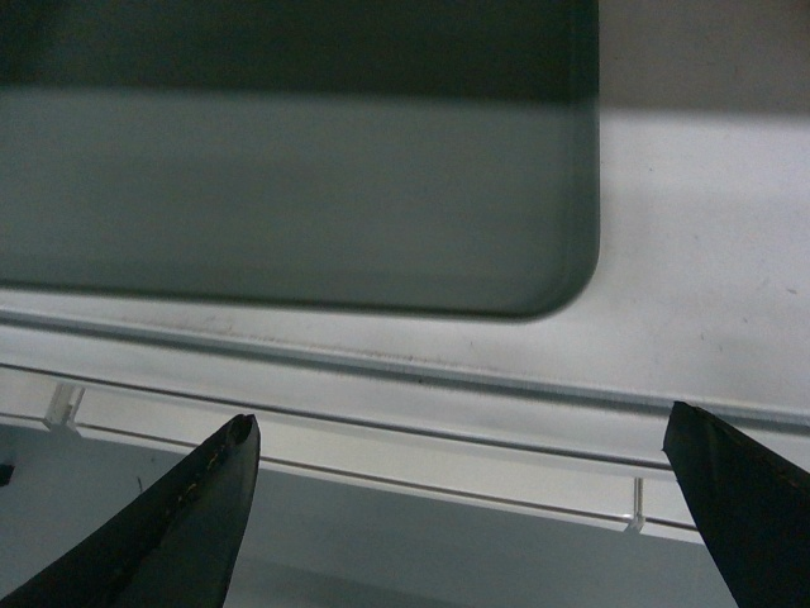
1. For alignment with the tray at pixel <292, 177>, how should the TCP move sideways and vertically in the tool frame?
6.8 cm left and 0.8 cm up
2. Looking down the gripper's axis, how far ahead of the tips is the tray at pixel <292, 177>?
15.5 cm
